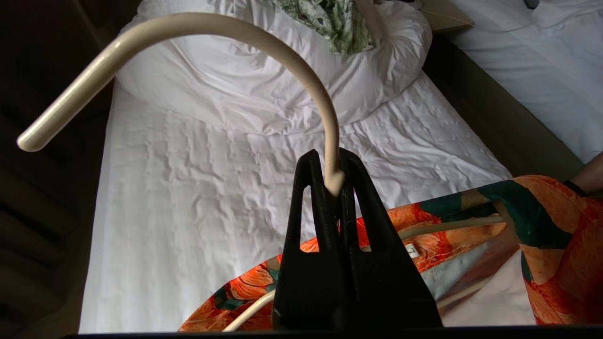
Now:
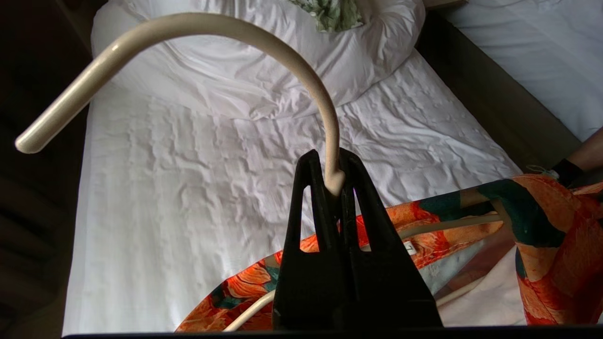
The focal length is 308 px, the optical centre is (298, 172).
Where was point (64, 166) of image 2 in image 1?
[77, 174]
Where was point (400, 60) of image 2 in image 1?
[407, 82]
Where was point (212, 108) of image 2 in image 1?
[227, 123]
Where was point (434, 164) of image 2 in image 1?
[440, 182]
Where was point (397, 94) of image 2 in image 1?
[405, 114]
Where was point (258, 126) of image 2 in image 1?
[271, 141]
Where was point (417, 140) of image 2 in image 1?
[424, 158]
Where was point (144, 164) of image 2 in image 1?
[160, 175]
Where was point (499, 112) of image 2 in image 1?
[503, 132]
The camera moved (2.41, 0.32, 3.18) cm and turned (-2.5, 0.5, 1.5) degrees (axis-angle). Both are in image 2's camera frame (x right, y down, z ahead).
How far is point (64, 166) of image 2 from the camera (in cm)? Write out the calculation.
Same point in image 1: (77, 174)
Lens distortion: small
With the camera's turn undone = (77, 174) rotated by (2.5, -0.5, -1.5) degrees = (73, 166)
Disparity in x = 73 - 64 = 9 px, too small to triangulate
Depth: about 164.7 cm
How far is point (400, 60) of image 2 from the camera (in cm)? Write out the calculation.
Same point in image 1: (407, 82)
Lens distortion: small
With the camera's turn undone = (407, 82) rotated by (2.5, -0.5, -1.5) degrees = (403, 65)
Disparity in y = 65 - 60 = 5 px, too small to triangulate
Depth: about 105.8 cm
